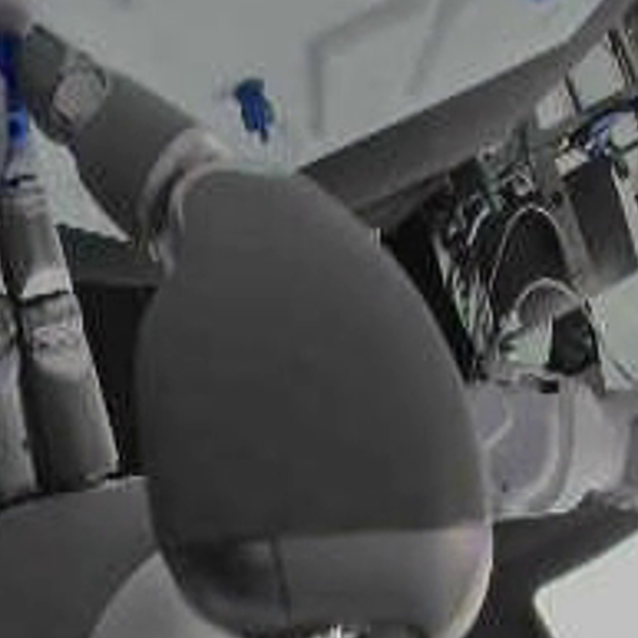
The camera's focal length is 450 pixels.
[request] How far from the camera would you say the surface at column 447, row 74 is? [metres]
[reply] It's 0.270 m away.
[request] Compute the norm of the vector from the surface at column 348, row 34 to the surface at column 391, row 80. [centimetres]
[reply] Looks like 7.1 cm.
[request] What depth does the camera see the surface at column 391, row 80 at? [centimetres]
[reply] Somewhere near 23.1 cm.
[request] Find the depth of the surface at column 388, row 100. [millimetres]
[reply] It's 264 mm away.
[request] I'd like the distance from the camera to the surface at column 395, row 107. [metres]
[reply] 0.285 m or so.
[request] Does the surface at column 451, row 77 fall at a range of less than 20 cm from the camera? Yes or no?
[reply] no
